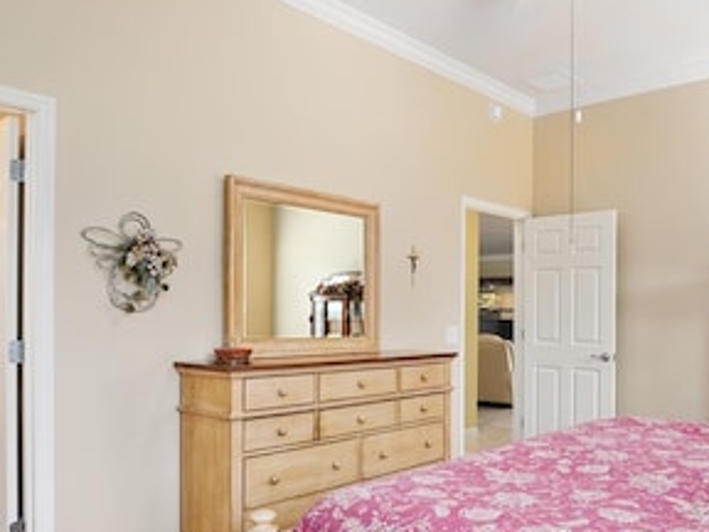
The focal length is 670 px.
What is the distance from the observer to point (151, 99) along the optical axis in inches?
130

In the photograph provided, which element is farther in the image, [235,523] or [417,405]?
[417,405]

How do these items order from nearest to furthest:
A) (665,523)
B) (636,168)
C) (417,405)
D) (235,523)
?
(665,523), (235,523), (417,405), (636,168)

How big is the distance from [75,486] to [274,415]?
86cm

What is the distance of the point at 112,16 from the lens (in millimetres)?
3242

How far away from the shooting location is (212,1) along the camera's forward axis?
3.51 metres

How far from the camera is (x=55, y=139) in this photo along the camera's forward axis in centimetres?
306

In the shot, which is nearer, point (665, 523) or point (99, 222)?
point (665, 523)

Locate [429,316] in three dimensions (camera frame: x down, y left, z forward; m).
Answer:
(0.35, -0.53, 4.45)

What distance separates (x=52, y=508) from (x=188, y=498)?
0.54m

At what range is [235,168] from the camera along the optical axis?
3556 millimetres

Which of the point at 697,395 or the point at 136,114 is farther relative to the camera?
the point at 697,395

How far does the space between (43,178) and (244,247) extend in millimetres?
895

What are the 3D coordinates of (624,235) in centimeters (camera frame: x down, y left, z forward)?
(-22, -198, 462)

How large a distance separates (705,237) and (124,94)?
350cm

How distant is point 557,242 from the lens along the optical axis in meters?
4.84

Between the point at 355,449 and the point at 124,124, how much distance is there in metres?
1.84

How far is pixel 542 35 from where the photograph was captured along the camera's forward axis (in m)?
4.07

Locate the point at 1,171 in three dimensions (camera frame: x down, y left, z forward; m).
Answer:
(-0.37, 1.43, 3.14)

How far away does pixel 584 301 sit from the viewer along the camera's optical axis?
15.1 ft

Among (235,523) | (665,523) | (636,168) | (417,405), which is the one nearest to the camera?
(665,523)

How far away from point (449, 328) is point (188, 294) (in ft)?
6.24

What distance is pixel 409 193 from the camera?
173 inches
